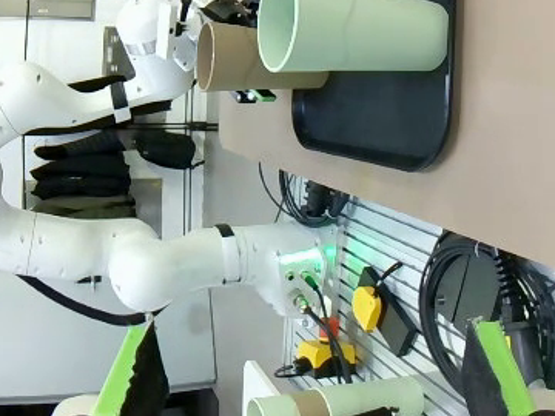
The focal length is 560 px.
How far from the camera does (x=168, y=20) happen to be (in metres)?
0.737

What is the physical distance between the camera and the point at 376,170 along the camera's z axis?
604mm

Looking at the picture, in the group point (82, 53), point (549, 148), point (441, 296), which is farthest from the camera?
point (82, 53)

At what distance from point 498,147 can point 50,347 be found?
4.361 meters

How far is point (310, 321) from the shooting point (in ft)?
3.323

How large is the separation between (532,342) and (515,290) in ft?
0.214

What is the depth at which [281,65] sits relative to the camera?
432 millimetres

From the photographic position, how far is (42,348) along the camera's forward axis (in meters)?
4.110

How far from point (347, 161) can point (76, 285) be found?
3.872 meters

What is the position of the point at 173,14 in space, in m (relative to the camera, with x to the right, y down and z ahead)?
(-0.146, -0.267, 0.737)

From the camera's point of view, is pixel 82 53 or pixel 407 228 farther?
pixel 82 53

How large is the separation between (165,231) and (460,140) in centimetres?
414.6

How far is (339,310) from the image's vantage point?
0.975 m

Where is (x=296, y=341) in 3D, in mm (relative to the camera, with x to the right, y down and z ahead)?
(39, 280, 1155)

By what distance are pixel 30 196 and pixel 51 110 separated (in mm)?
3421

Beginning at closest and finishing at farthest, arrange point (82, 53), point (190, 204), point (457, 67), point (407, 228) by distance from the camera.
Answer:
1. point (457, 67)
2. point (407, 228)
3. point (82, 53)
4. point (190, 204)

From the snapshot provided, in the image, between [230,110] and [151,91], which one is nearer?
[151,91]

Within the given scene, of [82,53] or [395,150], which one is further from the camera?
[82,53]

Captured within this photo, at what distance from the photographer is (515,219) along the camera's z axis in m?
0.417

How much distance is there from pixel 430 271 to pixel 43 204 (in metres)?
3.651

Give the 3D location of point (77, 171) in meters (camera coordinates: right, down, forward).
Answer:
(-1.420, -0.246, 3.809)

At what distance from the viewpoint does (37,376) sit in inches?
162.00

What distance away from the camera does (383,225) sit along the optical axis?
33.73 inches
